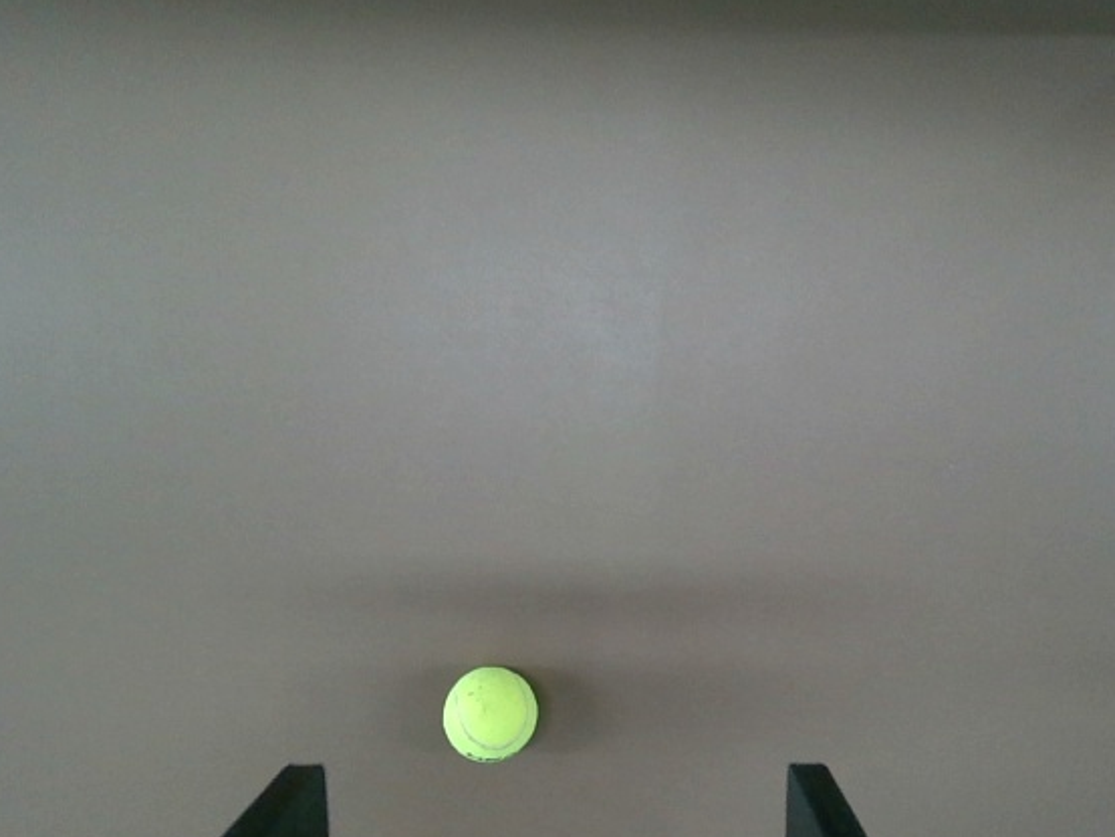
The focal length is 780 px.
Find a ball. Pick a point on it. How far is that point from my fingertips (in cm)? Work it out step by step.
Where the fingertips would meet: at (560, 780), depth ~ 16.4 cm
Ball: at (488, 716), depth ~ 53.3 cm
Ahead = object depth - fingertip depth = 53.3 - 16.4 = 36.9 cm
Right of the fingertips ~ -7.2 cm
Down from the fingertips ~ 9.6 cm
Straight-line distance = sqrt(ahead**2 + right**2 + down**2) = sqrt(36.9**2 + (-7.2)**2 + 9.6**2) = 38.8 cm
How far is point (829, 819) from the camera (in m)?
0.13
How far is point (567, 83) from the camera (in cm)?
55.4
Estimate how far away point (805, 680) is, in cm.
58.8
